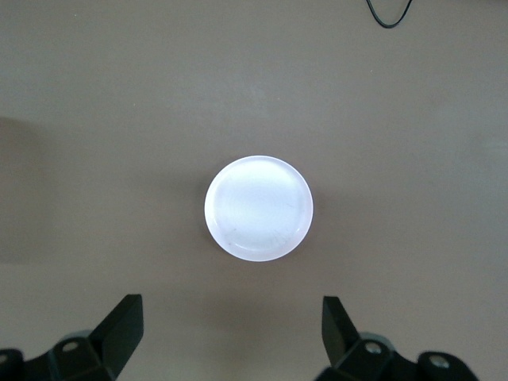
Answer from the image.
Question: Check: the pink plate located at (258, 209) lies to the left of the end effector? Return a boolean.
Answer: false

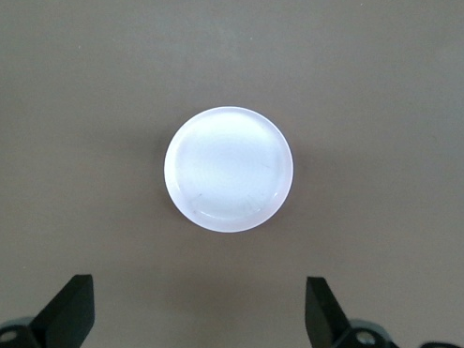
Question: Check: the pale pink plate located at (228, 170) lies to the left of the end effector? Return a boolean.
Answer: false

